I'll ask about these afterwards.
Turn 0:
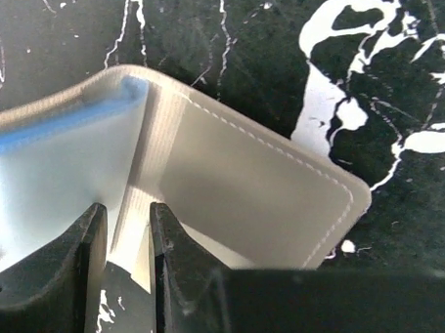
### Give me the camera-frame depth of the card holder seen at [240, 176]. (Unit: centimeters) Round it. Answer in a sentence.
The camera sees the card holder seen at [240, 176] at a depth of 14 centimeters.

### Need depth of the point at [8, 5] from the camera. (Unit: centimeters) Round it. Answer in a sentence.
The z-distance from the camera to the point at [8, 5] is 15 centimeters.

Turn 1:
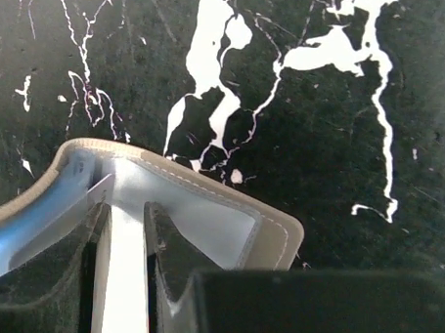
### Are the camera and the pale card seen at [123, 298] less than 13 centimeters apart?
nope

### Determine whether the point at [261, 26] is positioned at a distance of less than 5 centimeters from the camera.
nope

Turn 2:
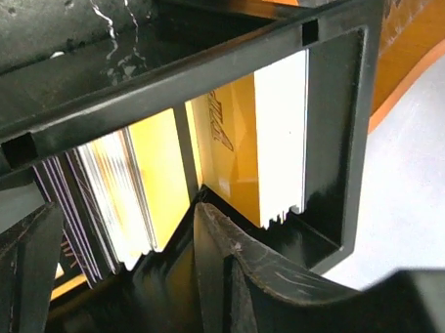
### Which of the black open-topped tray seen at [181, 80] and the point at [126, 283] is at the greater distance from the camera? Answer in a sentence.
Comparing the black open-topped tray seen at [181, 80] with the point at [126, 283], the object at greater depth is the point at [126, 283].

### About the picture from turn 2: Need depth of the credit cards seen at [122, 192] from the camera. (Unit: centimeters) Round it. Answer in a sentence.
Measured from the camera, the credit cards seen at [122, 192] are 17 centimeters away.

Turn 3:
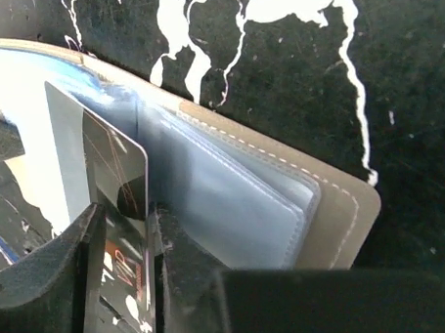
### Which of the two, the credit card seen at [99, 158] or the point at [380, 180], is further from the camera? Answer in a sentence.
Comparing how far the credit card seen at [99, 158] and the point at [380, 180] are from the camera, the farther is the credit card seen at [99, 158].

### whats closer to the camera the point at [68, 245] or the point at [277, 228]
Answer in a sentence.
Of the two, the point at [68, 245] and the point at [277, 228], the one nearest the camera is the point at [68, 245].

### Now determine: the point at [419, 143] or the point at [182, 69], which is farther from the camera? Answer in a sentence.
Between the point at [419, 143] and the point at [182, 69], the greater distance from the camera belongs to the point at [182, 69].

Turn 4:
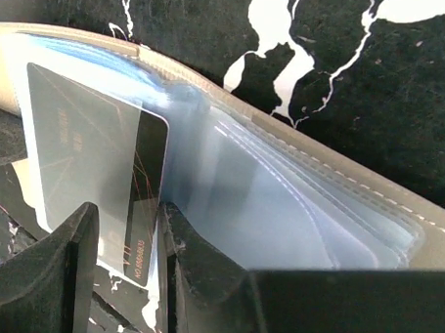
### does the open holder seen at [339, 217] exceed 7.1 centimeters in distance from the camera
yep

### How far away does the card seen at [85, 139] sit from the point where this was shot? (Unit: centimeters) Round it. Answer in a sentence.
From the viewpoint of this photo, the card seen at [85, 139] is 14 centimeters away.

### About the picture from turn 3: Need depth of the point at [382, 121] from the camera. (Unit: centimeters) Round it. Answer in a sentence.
The range from the camera to the point at [382, 121] is 9 centimeters.

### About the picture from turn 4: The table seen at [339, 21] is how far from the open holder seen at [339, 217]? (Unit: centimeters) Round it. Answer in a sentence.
A string stretched from the open holder seen at [339, 217] to the table seen at [339, 21] would measure 5 centimeters.

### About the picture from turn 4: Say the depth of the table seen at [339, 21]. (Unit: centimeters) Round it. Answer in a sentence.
The table seen at [339, 21] sits 10 centimeters from the camera.

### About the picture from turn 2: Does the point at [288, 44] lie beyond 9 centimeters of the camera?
yep

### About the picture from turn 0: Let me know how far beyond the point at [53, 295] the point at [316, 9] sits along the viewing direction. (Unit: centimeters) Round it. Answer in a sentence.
The depth gap between the point at [53, 295] and the farther point at [316, 9] is 4 centimeters.

